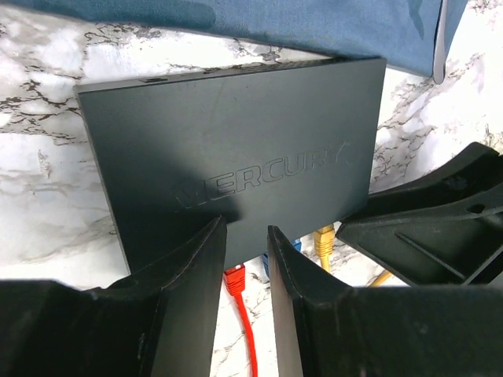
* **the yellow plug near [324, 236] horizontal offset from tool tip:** right 6 cm
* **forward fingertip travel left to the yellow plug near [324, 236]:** 3 cm
